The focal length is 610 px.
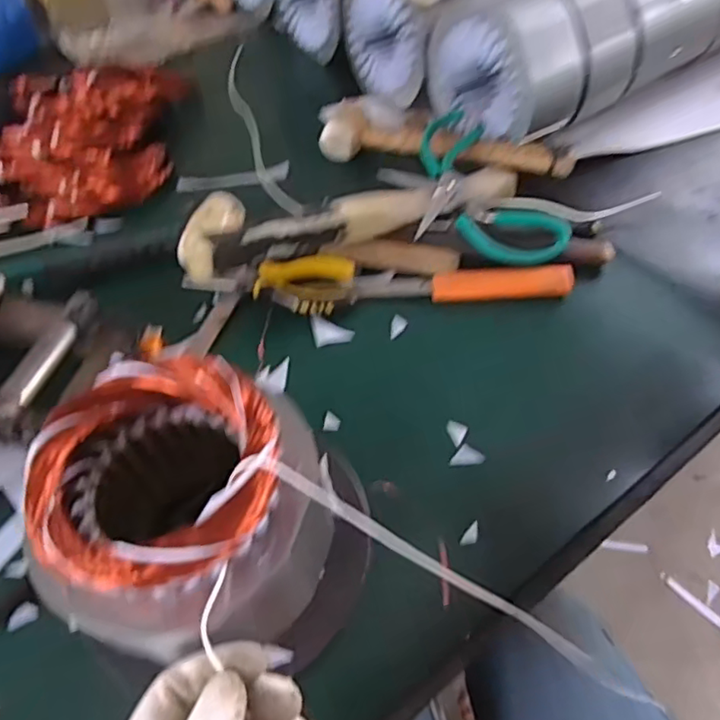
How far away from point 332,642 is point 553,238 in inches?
15.62

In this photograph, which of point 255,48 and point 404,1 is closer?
point 404,1

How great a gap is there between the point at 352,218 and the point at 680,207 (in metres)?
0.339

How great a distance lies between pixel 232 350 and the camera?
539mm

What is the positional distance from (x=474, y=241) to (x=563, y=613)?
1.333 feet

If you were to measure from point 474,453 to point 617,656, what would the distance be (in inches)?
13.02

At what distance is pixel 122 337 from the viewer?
0.518 m

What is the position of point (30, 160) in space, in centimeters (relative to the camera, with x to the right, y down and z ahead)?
(-36.6, -21.9, 70.5)

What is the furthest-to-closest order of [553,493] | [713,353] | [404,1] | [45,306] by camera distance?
[404,1], [45,306], [713,353], [553,493]

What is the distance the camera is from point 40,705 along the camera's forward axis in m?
0.408

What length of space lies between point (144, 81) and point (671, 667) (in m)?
1.266

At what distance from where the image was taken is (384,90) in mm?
777

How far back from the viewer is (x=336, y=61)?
861mm

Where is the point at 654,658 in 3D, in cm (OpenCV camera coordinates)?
(53.8, 54.6, 105.4)

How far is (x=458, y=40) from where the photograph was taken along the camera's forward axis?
0.648 meters

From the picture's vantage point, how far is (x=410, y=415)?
1.575 ft

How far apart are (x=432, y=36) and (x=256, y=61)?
322 millimetres

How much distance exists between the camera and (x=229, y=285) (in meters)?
0.572

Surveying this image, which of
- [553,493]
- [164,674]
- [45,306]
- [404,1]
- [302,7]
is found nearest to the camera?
[164,674]

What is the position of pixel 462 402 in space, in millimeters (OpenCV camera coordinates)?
(84, 36, 484)

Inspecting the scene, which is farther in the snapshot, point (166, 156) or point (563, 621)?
point (166, 156)

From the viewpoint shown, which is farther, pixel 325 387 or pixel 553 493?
pixel 325 387

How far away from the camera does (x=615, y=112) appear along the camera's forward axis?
0.859 meters
